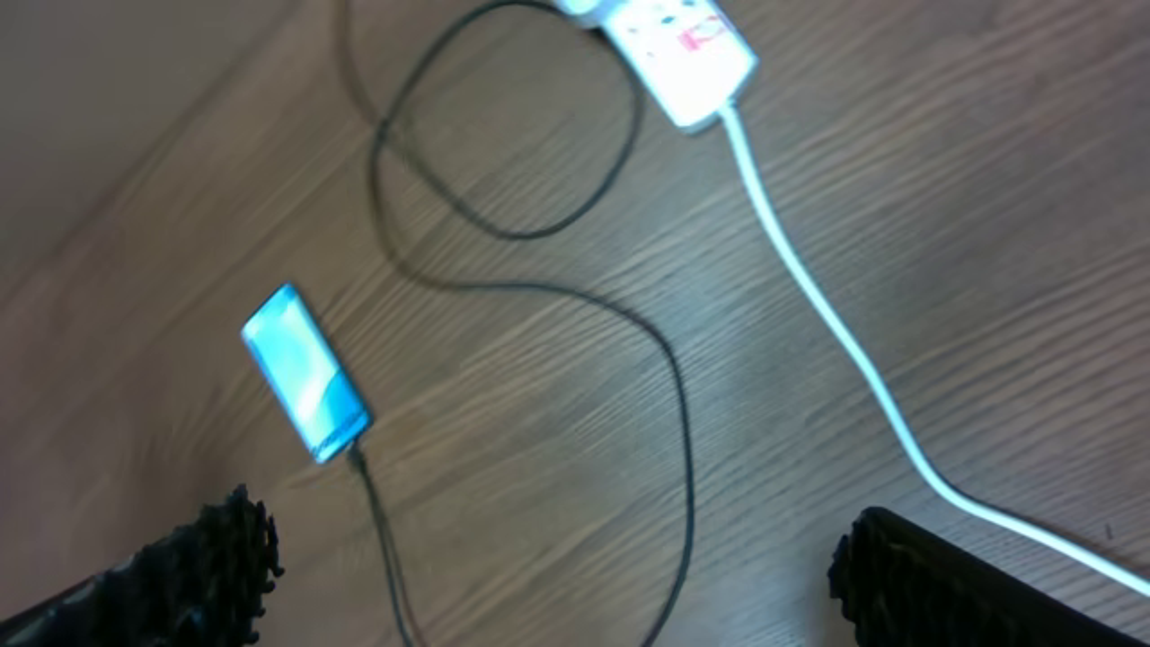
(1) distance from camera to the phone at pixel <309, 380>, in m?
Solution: 0.532 m
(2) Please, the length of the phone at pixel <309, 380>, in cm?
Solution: 15.7 cm
